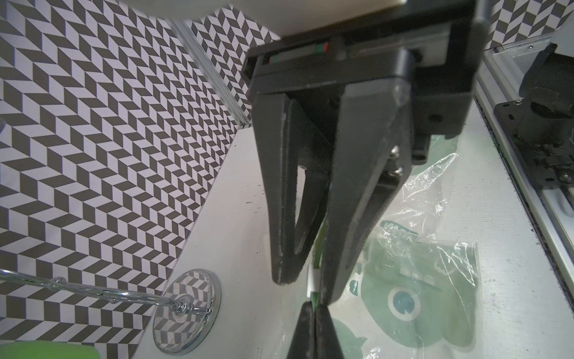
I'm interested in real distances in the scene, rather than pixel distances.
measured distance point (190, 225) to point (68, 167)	27.3cm
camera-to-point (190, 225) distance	57.1cm
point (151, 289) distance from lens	46.9cm
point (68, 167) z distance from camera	36.3cm
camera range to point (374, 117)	6.5cm
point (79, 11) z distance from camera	37.5cm
